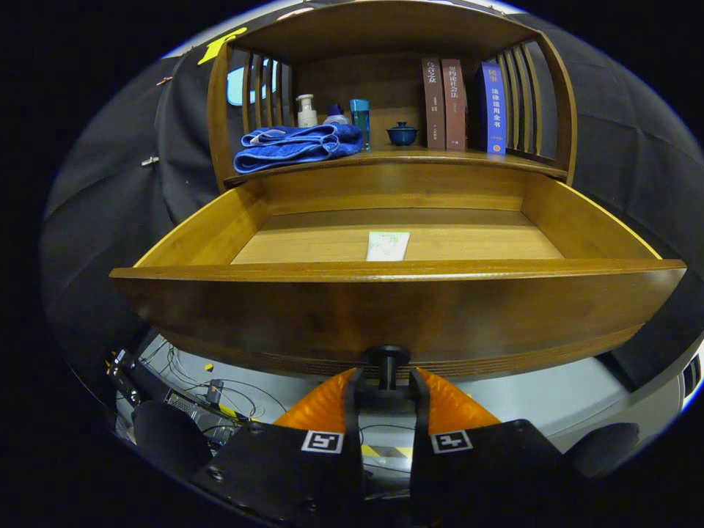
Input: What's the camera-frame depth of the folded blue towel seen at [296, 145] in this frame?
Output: 11.6 in
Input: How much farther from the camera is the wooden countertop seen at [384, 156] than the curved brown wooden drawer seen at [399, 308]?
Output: 7.0 in
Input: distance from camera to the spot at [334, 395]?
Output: 3.9 in
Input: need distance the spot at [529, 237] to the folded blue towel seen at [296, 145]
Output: 14.8 in
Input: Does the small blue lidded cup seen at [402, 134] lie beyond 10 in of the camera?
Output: yes
